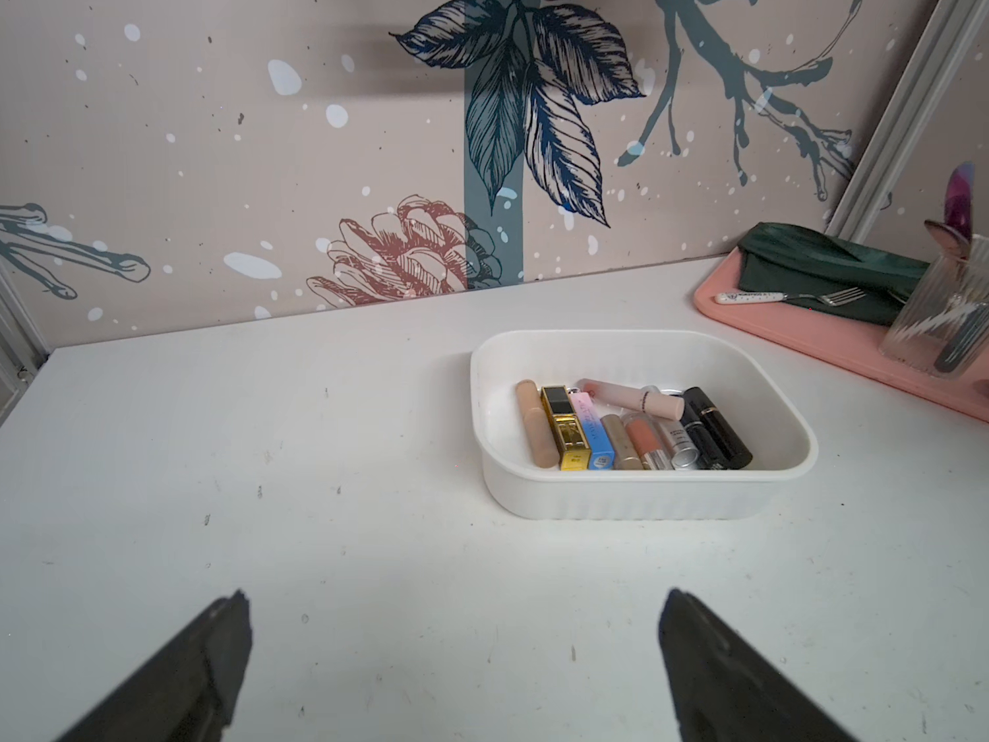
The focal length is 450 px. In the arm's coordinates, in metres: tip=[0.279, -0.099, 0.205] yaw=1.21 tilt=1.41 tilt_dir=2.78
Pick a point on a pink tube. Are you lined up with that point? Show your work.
Pink tube: pixel (624, 396)
Going straight down, the gripper lands: below the picture
Offset right in the picture ~ 0.153 m
Offset up in the picture ~ 0.261 m
Picture right, in the arm's axes = (cos(yaw), sin(yaw)) = (cos(1.21), sin(1.21)) = (0.353, 0.936)
Picture up, in the arm's axes = (-sin(yaw), cos(yaw)) = (-0.936, 0.353)
Move = offset right * picture right + offset up * picture up = 0.153 * (0.353, 0.936) + 0.261 * (-0.936, 0.353) = (-0.190, 0.235) m
Target = tip + move = (0.279, -0.099) + (-0.190, 0.235) = (0.089, 0.136) m
Length of the move = sqrt((-0.190)**2 + 0.235**2) = 0.302 m
Lined up (within 0.02 m)? 0.302 >= 0.02, so no
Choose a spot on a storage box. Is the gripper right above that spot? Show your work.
Storage box: pixel (637, 358)
Going straight down, the gripper lands: below the picture
Offset right in the picture ~ 0.171 m
Offset up in the picture ~ 0.293 m
Picture right, in the arm's axes = (cos(yaw), sin(yaw)) = (cos(1.21), sin(1.21)) = (0.353, 0.936)
Picture up, in the arm's axes = (-sin(yaw), cos(yaw)) = (-0.936, 0.353)
Move = offset right * picture right + offset up * picture up = 0.171 * (0.353, 0.936) + 0.293 * (-0.936, 0.353) = (-0.214, 0.263) m
Target = tip + move = (0.279, -0.099) + (-0.214, 0.263) = (0.065, 0.164) m
Length of the move = sqrt((-0.214)**2 + 0.263**2) = 0.339 m
Lined up (within 0.02 m)? 0.339 >= 0.02, so no
